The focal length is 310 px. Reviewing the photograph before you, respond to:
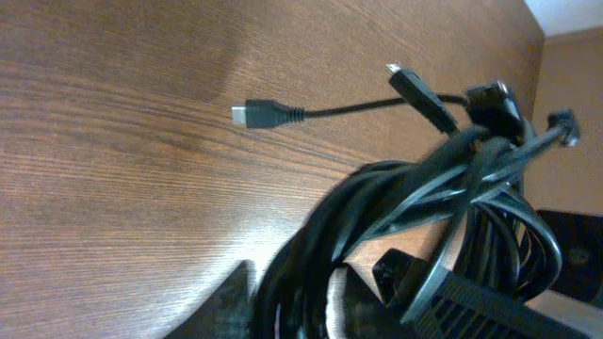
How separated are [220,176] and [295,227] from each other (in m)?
0.096

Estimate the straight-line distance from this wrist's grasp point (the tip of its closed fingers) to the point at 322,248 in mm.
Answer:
15

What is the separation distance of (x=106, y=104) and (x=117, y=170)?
0.141 feet

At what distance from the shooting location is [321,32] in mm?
296

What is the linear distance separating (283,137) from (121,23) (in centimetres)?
14.7

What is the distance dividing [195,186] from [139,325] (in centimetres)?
10.7

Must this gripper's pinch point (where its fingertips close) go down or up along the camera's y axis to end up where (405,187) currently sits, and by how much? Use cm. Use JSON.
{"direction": "up", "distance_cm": 2.7}

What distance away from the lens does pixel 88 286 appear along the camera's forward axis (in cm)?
19.6

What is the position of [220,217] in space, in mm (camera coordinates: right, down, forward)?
(-67, 39, 250)

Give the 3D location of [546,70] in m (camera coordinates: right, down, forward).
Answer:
(0.612, -0.250, 0.757)

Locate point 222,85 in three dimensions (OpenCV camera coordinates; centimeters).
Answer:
(-6.2, -6.7, 23.9)

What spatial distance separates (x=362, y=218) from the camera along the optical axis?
0.358ft

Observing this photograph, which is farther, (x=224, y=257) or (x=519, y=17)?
(x=519, y=17)

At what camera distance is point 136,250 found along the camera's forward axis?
0.212 m

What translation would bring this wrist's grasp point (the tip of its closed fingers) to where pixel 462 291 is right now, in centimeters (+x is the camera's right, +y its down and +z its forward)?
(6.4, 1.4, 2.4)

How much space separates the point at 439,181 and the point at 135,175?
0.189 m

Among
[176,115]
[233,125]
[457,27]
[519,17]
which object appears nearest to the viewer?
[176,115]

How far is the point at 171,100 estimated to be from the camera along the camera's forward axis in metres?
0.216

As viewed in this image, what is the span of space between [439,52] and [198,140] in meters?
0.376

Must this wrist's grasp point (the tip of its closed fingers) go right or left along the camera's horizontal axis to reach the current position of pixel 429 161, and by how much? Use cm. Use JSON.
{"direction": "right", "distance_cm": 4.9}

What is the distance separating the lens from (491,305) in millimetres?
118

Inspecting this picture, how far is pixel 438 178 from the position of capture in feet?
0.367

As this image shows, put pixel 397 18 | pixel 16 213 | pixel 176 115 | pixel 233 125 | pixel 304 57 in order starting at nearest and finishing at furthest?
1. pixel 16 213
2. pixel 176 115
3. pixel 233 125
4. pixel 304 57
5. pixel 397 18

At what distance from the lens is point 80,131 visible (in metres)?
0.185

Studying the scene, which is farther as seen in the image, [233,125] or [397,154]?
[397,154]

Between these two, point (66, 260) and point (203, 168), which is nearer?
point (66, 260)

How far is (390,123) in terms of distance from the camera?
0.382 m
